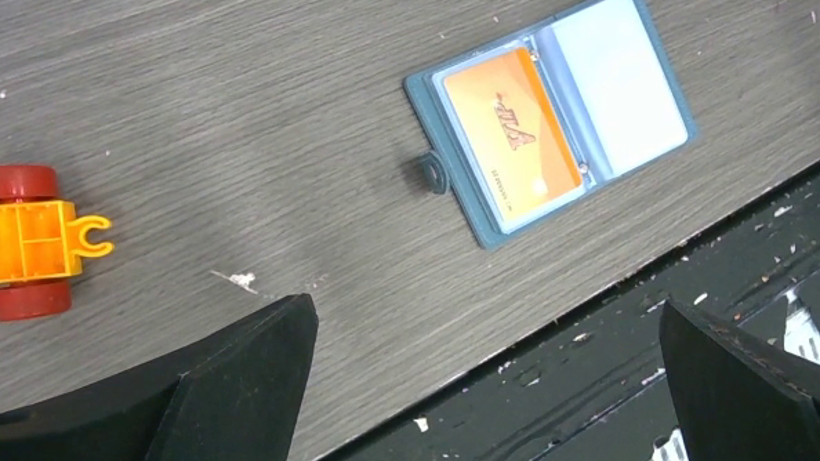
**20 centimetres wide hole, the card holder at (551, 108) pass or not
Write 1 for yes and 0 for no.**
1

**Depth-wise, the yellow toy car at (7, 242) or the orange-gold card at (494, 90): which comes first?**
the yellow toy car

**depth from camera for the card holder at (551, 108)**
~13.4 inches

